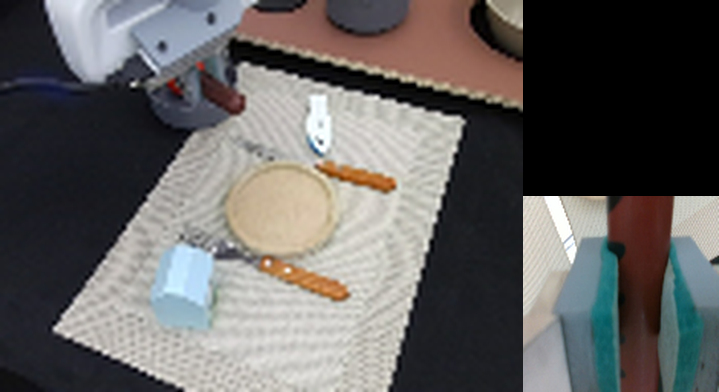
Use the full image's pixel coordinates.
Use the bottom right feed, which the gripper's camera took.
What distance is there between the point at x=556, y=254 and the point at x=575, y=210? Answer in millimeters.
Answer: About 41 mm.
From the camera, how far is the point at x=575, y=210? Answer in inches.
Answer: About 8 in.
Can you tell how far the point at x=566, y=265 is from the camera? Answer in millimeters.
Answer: About 204 mm.
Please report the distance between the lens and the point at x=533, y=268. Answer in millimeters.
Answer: About 203 mm.
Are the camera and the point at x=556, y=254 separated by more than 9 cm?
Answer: Yes.
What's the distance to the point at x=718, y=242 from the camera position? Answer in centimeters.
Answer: About 20 cm.
